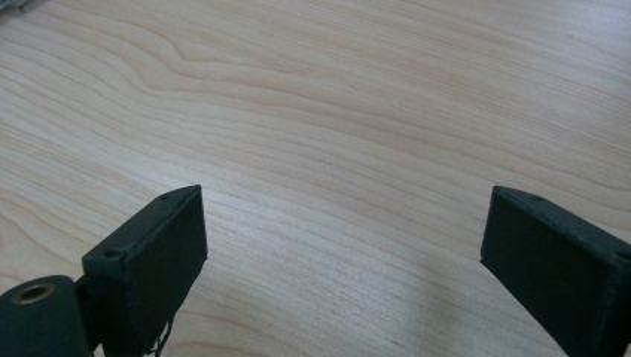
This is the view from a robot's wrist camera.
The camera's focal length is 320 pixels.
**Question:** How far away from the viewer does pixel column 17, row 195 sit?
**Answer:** 14.2 centimetres

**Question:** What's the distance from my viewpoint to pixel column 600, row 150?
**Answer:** 15.2 centimetres

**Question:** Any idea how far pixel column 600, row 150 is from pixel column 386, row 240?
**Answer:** 11.5 centimetres

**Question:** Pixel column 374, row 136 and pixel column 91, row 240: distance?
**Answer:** 13.1 centimetres

